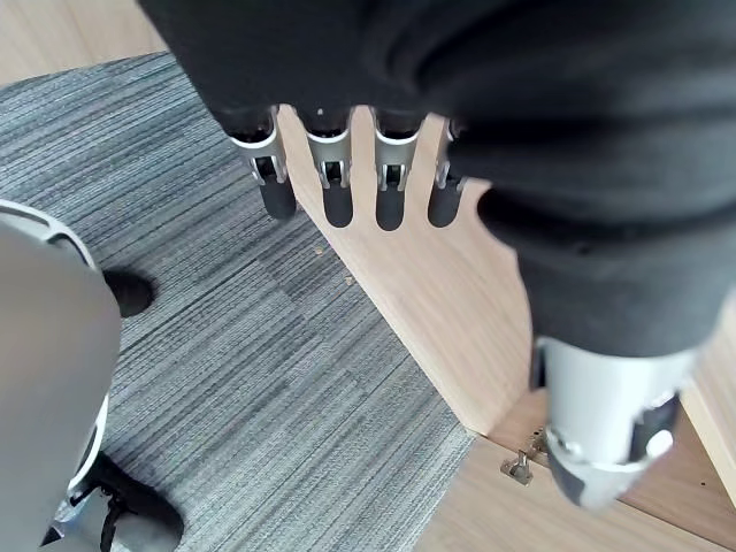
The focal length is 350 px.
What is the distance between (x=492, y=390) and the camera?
69.1cm

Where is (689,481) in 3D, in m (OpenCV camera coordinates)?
(0.365, 0.231, 0.409)

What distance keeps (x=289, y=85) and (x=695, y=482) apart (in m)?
0.579

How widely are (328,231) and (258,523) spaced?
1.599 feet

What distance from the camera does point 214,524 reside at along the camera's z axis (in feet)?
1.743

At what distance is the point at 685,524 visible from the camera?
38.3 centimetres

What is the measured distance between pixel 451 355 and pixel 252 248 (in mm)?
406

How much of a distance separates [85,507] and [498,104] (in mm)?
652

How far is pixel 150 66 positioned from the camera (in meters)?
0.543

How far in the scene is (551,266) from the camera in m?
0.051

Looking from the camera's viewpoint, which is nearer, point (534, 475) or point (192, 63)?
point (192, 63)

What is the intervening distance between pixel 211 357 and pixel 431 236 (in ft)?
1.410

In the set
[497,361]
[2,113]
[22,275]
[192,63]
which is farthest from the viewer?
[497,361]

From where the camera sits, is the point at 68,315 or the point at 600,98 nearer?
the point at 600,98

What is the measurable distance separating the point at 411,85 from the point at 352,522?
73.0cm

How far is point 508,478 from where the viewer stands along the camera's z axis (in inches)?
22.78

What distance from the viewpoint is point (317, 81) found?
0.060 metres

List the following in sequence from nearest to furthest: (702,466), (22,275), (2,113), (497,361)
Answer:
(22,275), (702,466), (2,113), (497,361)

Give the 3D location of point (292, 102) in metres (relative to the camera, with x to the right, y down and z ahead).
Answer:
(-0.017, -0.036, 0.069)

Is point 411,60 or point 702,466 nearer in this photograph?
point 411,60

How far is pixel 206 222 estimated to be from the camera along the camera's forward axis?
56.3 centimetres

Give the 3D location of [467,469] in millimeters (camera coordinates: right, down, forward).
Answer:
(165, 343, 651)

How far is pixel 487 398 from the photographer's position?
2.247 feet
